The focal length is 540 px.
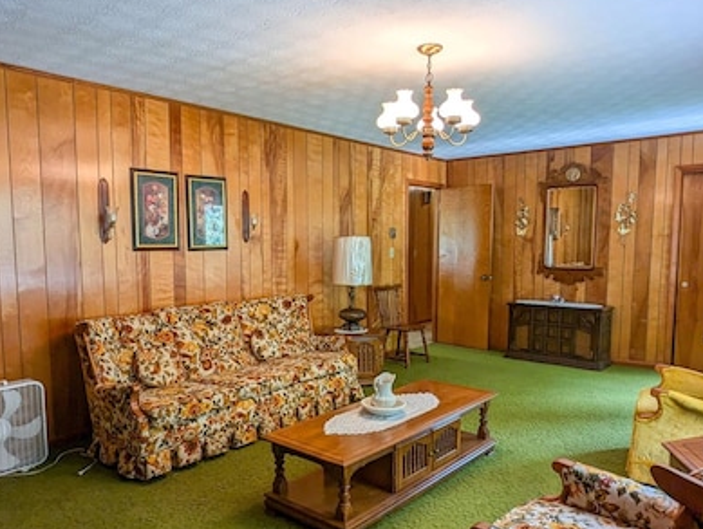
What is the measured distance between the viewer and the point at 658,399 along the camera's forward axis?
3.05 metres

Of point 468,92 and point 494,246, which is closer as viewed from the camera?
point 468,92

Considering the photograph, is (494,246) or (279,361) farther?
(494,246)

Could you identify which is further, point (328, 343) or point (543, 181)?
point (543, 181)

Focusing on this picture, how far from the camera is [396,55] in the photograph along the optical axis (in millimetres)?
3222

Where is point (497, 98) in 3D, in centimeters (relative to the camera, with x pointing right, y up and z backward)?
(110, 125, -417)

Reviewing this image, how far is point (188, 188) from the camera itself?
4357mm

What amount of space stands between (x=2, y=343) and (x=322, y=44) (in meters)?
2.71

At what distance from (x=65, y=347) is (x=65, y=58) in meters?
1.88

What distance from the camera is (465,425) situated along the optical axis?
387cm

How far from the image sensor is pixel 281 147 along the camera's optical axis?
5.12 m

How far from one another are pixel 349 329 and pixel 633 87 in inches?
120

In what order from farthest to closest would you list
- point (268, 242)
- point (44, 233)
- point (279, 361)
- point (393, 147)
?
point (393, 147) → point (268, 242) → point (279, 361) → point (44, 233)

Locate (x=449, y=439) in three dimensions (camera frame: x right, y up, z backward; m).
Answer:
(0.58, -1.06, -3.19)

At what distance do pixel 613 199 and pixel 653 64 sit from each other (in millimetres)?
2836

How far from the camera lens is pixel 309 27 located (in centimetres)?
282

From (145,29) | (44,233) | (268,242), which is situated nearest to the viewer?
(145,29)

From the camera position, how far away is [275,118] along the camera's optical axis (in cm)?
486

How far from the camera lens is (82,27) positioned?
2.81 m

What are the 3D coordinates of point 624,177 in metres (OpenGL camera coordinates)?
(2.96, 0.93, -5.98)

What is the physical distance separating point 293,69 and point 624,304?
4550 millimetres

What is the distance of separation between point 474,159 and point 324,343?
12.1 feet

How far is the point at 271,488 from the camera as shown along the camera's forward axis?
283 centimetres
